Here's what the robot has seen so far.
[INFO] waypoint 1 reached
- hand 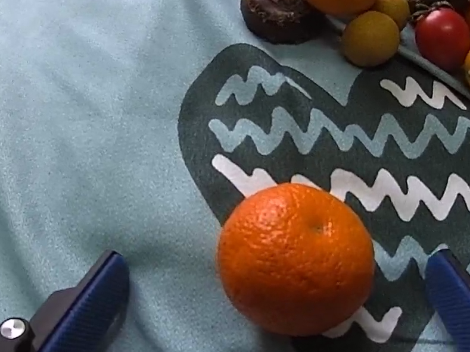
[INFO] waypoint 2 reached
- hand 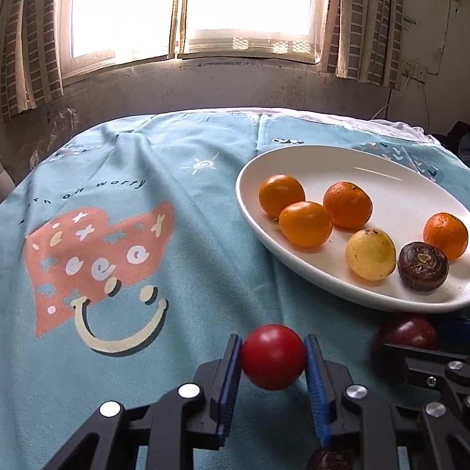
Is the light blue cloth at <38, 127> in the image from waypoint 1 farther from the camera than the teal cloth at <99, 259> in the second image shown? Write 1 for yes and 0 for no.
0
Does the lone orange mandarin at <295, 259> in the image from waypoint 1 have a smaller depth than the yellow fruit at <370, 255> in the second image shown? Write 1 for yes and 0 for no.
1
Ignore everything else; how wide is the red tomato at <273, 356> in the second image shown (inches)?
1.1 inches
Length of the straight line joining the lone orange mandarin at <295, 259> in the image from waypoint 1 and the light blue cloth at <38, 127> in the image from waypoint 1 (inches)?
4.8 inches
